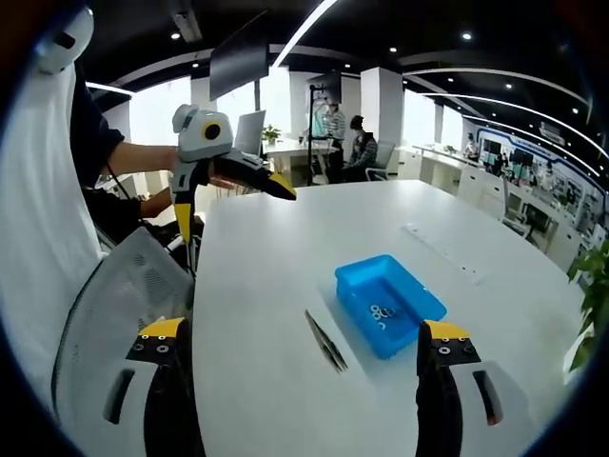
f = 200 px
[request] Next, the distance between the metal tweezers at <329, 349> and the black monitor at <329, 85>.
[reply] 80.7 inches.
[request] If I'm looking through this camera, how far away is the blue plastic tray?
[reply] 14.5 inches.
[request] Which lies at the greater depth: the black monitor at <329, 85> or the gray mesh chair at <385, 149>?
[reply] The gray mesh chair.
